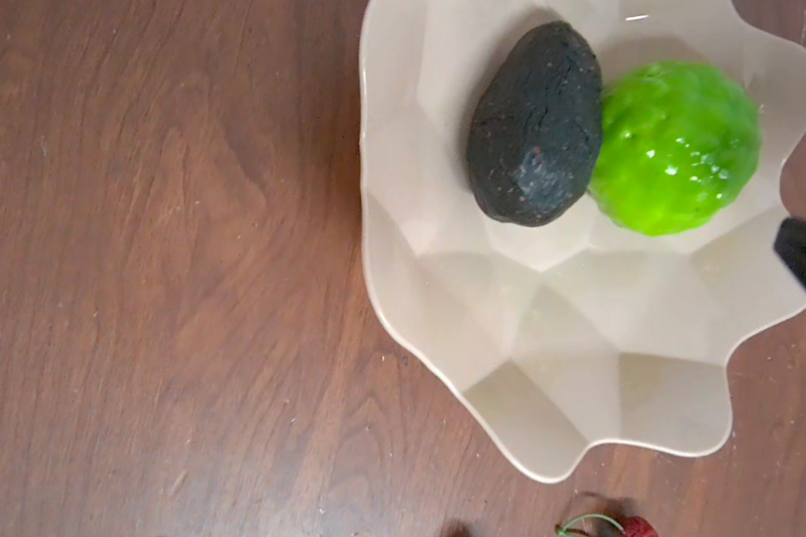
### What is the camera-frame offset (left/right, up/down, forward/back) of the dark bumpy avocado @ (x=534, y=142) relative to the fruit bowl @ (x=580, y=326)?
3.9 centimetres left, then 7.8 centimetres up, then 5.1 centimetres back

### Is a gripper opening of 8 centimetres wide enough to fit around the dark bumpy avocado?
Yep

